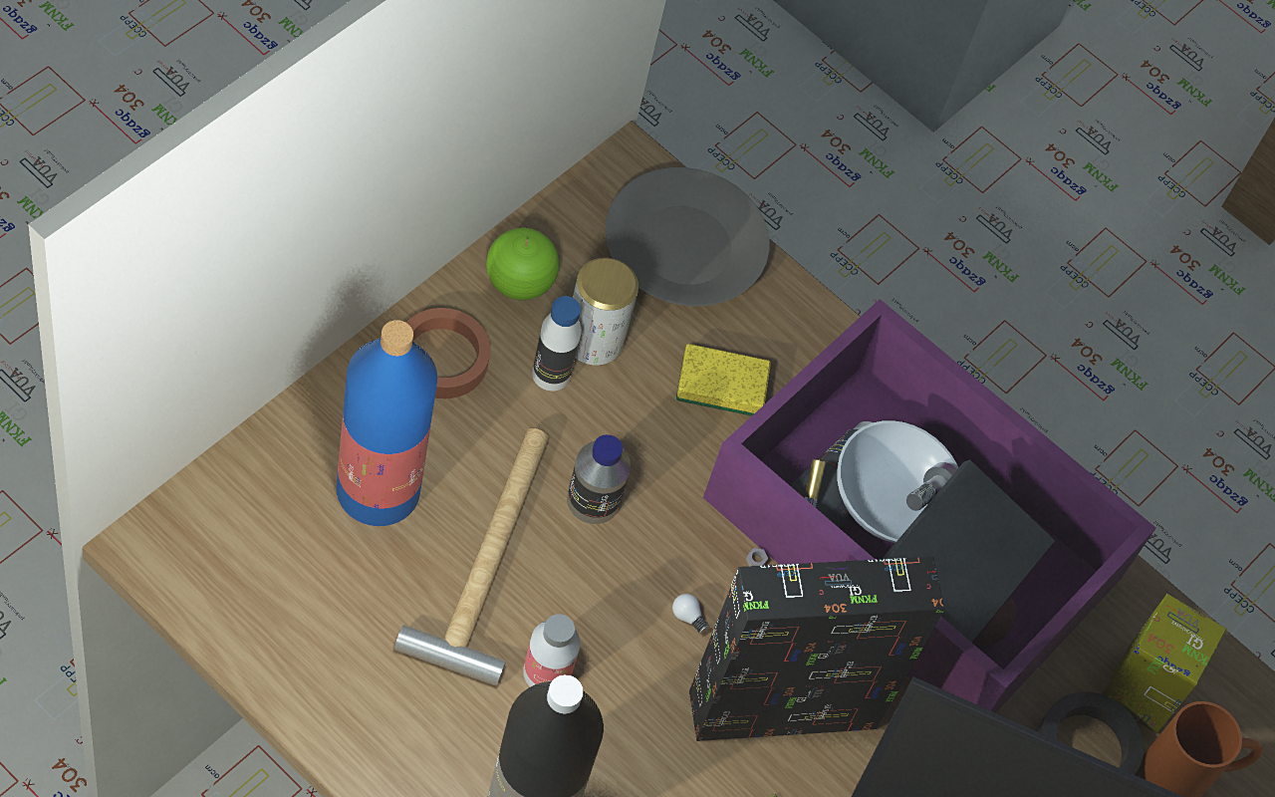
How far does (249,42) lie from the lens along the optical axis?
396.4cm

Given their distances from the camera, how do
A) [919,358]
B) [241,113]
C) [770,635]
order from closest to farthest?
1. [241,113]
2. [770,635]
3. [919,358]

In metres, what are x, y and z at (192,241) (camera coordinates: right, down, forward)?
(-0.403, -0.142, 2.323)

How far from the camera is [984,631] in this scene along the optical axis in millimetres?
2647

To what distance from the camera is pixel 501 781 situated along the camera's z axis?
2.394 metres

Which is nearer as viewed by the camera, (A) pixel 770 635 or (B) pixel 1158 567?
(A) pixel 770 635

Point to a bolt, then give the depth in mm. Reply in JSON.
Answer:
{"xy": [930, 485], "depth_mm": 2653}

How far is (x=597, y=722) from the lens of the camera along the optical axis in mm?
2320

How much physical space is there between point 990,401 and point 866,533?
0.634 feet

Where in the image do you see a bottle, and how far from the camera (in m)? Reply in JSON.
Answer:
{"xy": [552, 651], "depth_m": 2.527}

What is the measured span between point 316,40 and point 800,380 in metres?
0.693

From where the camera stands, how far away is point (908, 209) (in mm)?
3986

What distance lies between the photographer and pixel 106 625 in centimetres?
280.2

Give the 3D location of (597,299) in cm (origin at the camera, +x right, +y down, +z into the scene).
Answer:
(-4.2, -10.4, 270.0)

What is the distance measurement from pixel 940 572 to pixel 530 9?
70.3cm

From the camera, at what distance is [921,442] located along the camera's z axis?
8.891ft

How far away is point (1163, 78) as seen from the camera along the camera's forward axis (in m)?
4.195

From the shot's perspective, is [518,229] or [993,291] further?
[993,291]

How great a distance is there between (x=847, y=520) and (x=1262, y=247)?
158.9 cm
